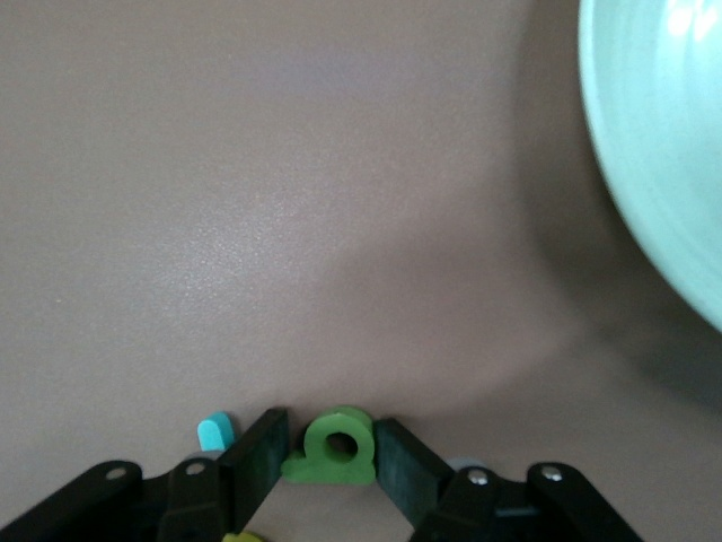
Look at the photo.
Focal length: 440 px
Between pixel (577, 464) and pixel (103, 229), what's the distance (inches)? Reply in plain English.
Pixel (577, 464) and pixel (103, 229) sit about 7.2 in from each other.

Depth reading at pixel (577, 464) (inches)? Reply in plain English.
Pixel (577, 464) lies at roughly 5.6 in from the camera.

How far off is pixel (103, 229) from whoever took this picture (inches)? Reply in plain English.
Pixel (103, 229) appears at a camera distance of 6.3 in.

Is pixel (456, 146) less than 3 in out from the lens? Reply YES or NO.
NO.

